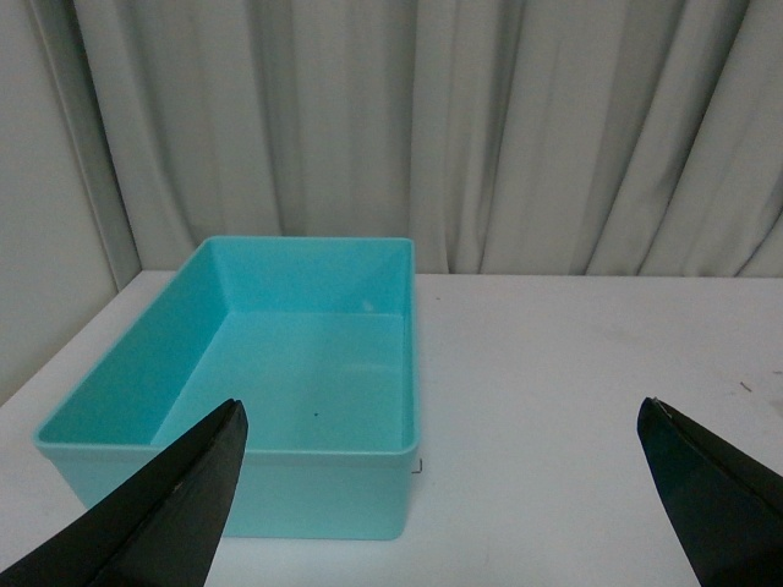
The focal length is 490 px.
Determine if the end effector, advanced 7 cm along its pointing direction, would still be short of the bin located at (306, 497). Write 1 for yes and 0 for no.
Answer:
1
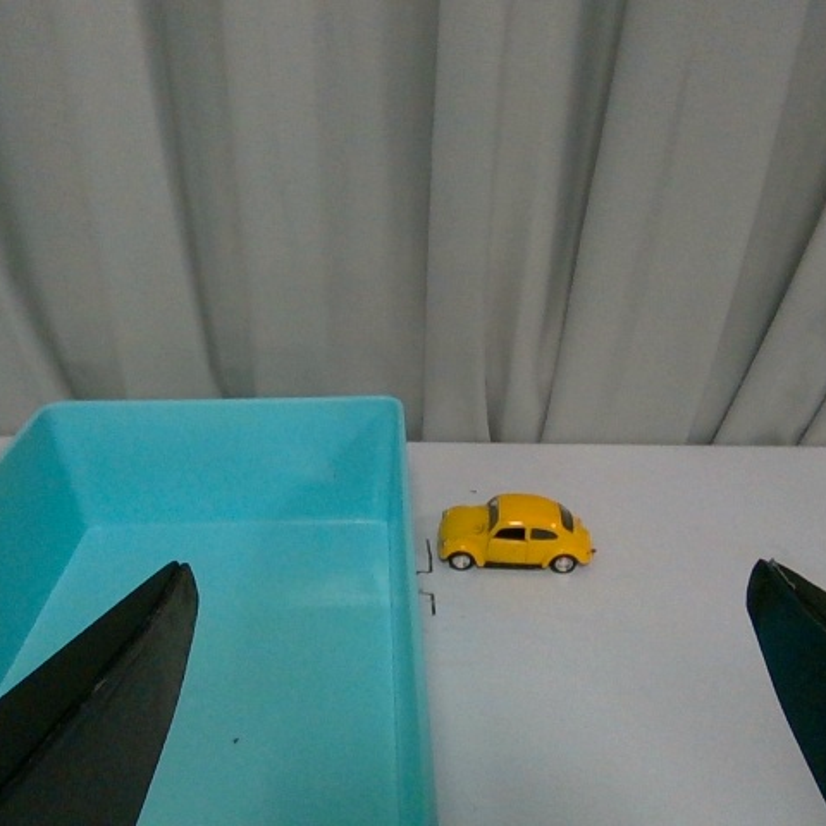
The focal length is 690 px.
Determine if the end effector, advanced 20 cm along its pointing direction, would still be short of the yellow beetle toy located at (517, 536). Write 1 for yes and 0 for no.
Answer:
1
